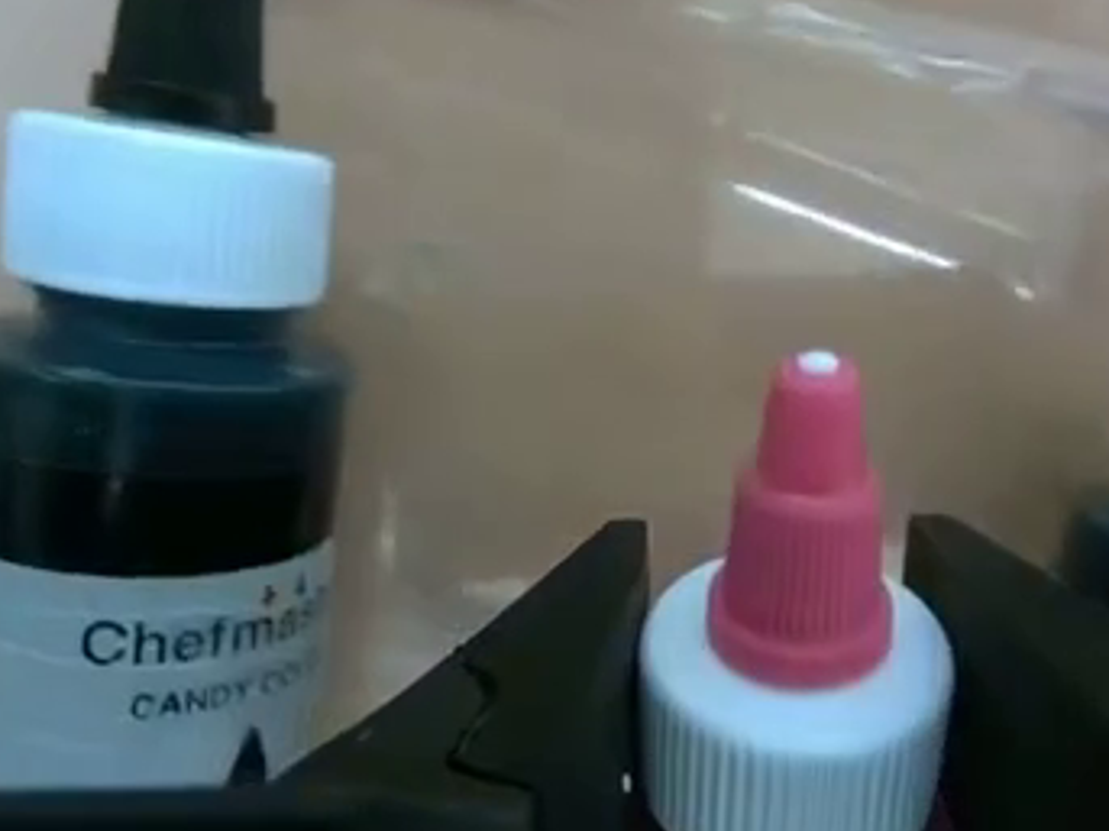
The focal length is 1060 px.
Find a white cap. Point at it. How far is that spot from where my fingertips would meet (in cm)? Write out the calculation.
Where the fingertips would meet: pixel (799, 575), depth ≈ 10.9 cm
White cap: pixel (156, 211), depth ≈ 8.9 cm
Forward = object depth - fingertip depth = 8.9 - 10.9 = -2.0 cm
Right of the fingertips ≈ -5.6 cm
Down from the fingertips ≈ -3.4 cm
Total distance = √(forward² + right² + down²) = √((-2.0)² + (-5.6)² + (-3.4)²) = 6.8 cm
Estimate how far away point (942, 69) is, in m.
0.13
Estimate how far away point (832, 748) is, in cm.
8.0
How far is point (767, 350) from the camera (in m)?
0.13
